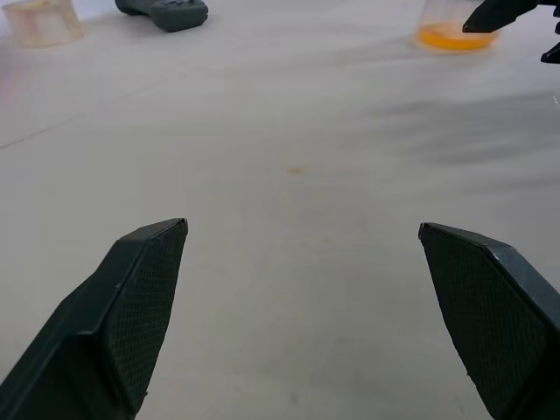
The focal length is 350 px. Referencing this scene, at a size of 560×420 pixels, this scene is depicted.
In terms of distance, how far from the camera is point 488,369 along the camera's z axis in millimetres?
69

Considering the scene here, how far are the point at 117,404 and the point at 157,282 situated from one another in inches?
0.96

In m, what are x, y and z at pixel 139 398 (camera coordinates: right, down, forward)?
(-0.028, 0.037, 0.068)

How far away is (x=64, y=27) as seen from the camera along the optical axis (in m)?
0.559

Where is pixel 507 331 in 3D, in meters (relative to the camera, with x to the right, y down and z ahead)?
(0.043, 0.022, 0.064)

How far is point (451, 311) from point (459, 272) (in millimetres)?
11

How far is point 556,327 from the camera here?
0.183 feet

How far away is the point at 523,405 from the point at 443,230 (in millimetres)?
41

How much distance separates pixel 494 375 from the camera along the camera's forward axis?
67mm

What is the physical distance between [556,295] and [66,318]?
0.086 meters

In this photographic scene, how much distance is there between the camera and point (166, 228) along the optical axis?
8.6cm

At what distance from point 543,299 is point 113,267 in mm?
80

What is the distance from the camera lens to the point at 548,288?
6.3 cm

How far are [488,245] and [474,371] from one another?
28mm

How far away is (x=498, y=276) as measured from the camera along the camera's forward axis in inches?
2.64

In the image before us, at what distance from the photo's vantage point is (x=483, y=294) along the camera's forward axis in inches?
2.81

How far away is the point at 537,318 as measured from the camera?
0.058 meters

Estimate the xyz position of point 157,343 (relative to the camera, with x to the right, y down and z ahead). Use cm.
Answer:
(-2.7, 2.9, 7.7)
